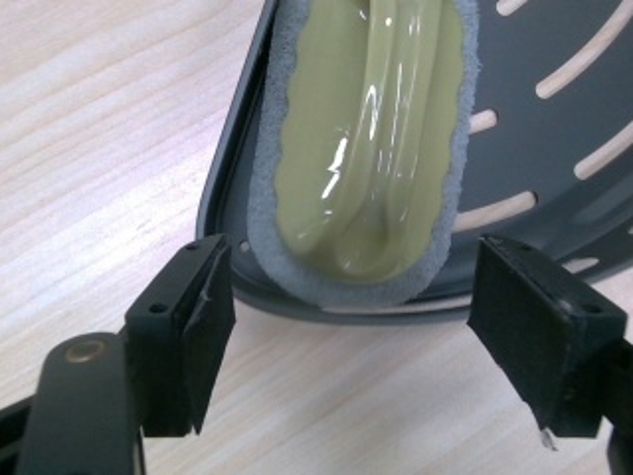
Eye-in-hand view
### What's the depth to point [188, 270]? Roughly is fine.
It's about 84 millimetres away.

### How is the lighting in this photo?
Bright, with shiny reflections

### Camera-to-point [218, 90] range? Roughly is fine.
It's roughly 178 millimetres from the lens.

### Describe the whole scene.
A green, glossy-handled scrubber with a grey spongy edge lies in a dark grey slotted container. The container sits on a light wood-grain surface. Two black gripper fingers reach in from the lower left and lower right.

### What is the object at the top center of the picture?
A scrubbing brush or sponge with a handle

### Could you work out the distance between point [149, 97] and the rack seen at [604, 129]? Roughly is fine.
approx 200 millimetres

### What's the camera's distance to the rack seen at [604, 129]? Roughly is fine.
The camera is 195 millimetres from the rack seen at [604, 129].

